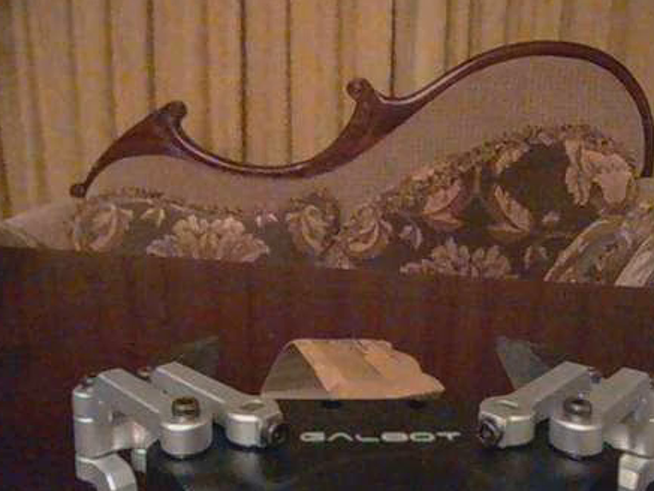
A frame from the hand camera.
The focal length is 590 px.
Prompt: More than 0.72 meters between the camera and the surface at (306,177)?
Response: yes

Prompt: The surface at (383,20) nearer to the lens than the surface at (24,339)?
Response: no

Prompt: At what distance from the camera does the surface at (511,74) appear (m)? Leave out the unit.
Response: 1.55

Prompt: If I'm looking through this camera, how far away is the surface at (365,168) (m)? Leave out the unit.
Response: 1.67

Prompt: What distance separates the surface at (394,133) from the surface at (365,168) (m)? Leave out the unit.
Response: 0.13

Prompt: Less than 2 meters between the lens and the surface at (350,208)?
Response: yes

